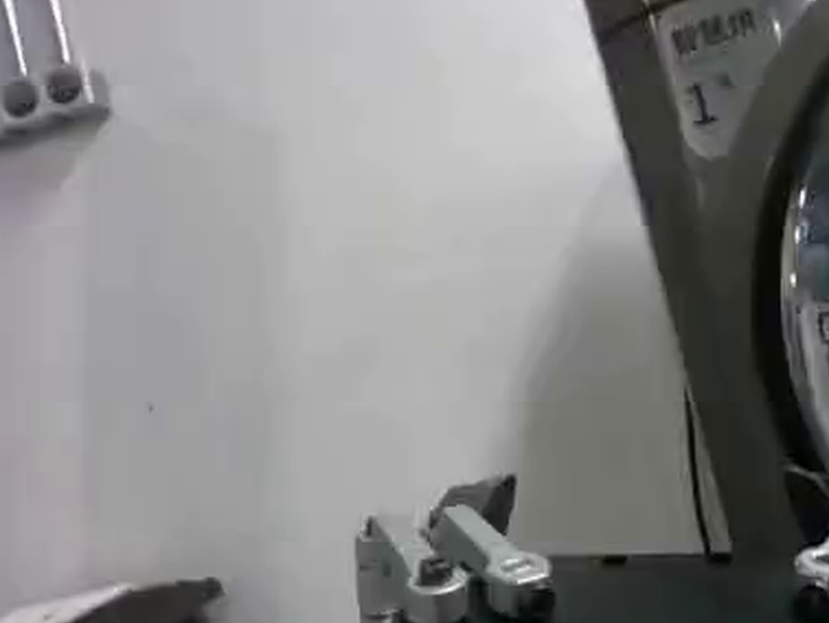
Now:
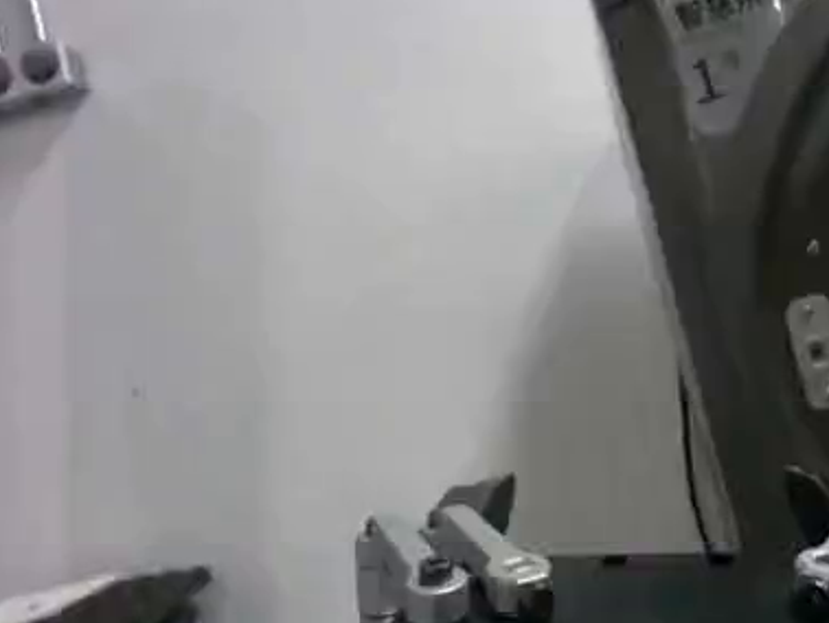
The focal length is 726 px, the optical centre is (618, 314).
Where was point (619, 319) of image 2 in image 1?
[625, 334]
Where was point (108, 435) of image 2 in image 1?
[123, 446]
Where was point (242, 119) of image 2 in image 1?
[257, 137]
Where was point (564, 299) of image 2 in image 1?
[570, 315]
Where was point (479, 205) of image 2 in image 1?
[487, 221]
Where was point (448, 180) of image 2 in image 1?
[457, 197]
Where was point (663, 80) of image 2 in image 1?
[660, 103]
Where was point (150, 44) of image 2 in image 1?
[169, 65]
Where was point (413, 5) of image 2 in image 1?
[424, 26]
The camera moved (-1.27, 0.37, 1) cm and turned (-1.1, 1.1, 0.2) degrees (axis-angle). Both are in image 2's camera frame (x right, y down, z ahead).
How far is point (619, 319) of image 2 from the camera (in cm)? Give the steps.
Same point in image 1: (625, 334)
Lens distortion: small
Corrected for the turn = (625, 334) rotated by (1.1, -1.1, -0.2) degrees = (611, 320)
Shift in x = 611 - 619 = -8 px, too small to triangulate
Depth ≈ 112.9 cm
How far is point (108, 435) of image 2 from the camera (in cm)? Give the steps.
Same point in image 1: (123, 446)
Lens distortion: small
Corrected for the turn = (123, 446) rotated by (1.1, -1.1, -0.2) degrees = (104, 435)
Shift in x = 104 - 108 = -4 px, too small to triangulate
Depth ≈ 120.1 cm
